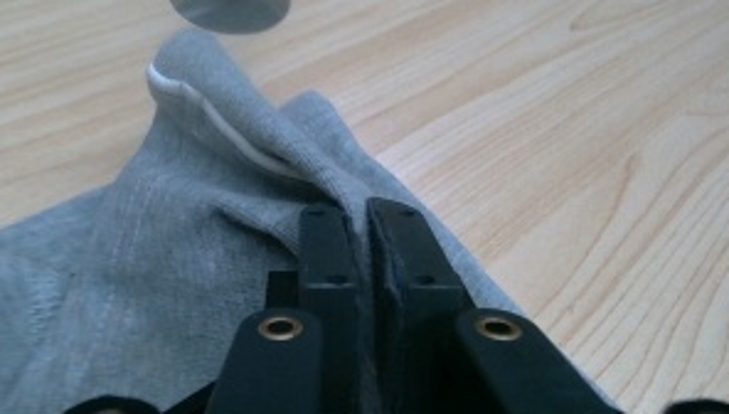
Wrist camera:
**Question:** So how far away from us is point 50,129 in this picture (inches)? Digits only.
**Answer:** 6.3

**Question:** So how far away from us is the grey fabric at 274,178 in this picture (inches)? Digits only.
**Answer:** 5.4

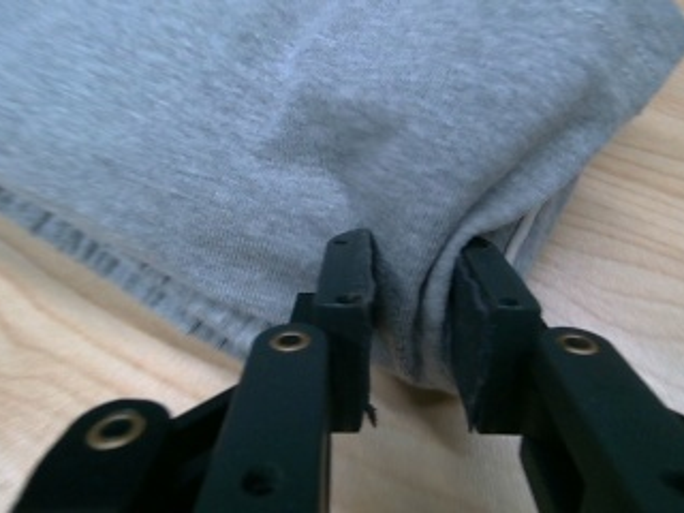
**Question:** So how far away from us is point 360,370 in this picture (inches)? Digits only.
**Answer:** 2.9

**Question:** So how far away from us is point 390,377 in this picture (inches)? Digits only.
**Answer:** 4.4

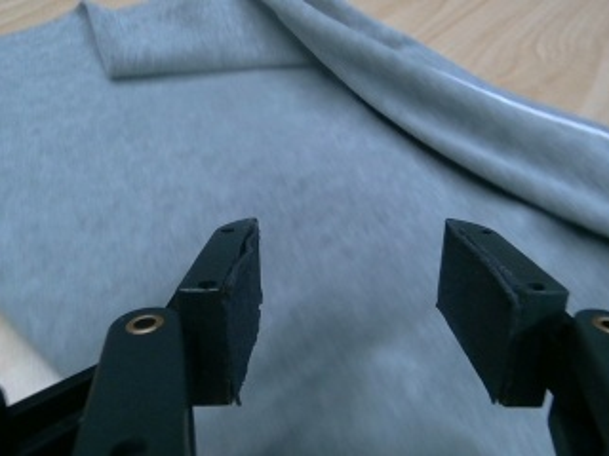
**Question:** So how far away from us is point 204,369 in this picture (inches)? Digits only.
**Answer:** 2.9

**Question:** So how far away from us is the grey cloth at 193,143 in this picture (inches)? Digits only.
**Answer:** 7.2

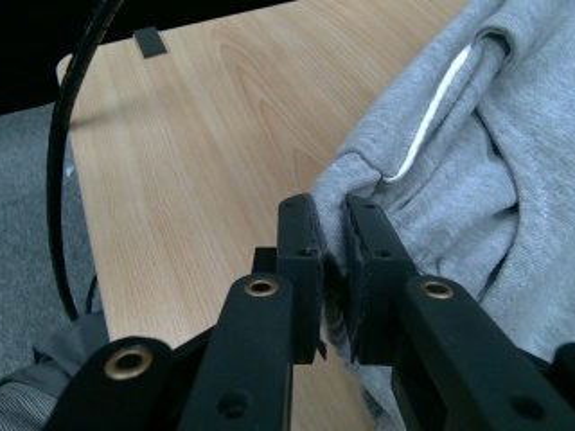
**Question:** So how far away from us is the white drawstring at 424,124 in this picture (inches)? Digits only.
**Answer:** 5.4

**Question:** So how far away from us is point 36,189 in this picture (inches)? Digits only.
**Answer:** 39.2

